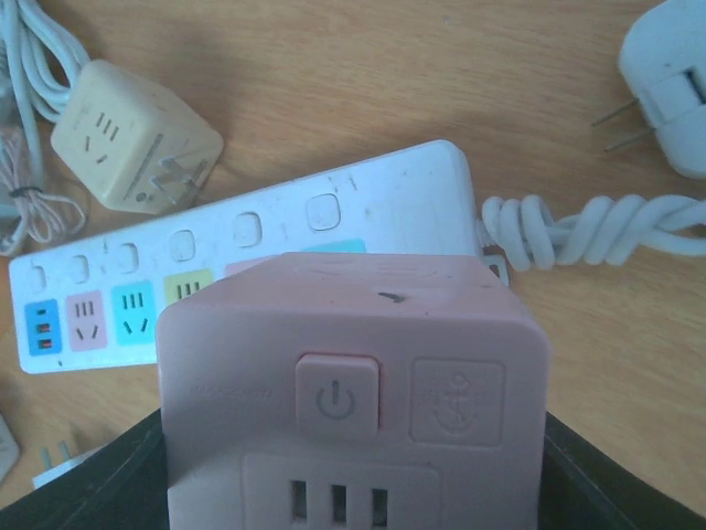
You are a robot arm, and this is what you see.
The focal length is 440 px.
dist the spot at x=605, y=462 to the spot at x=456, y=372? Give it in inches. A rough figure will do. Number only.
1

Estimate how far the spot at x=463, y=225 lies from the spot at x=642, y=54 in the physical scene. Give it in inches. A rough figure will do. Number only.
3

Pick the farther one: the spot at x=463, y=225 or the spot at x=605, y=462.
spot at x=463, y=225

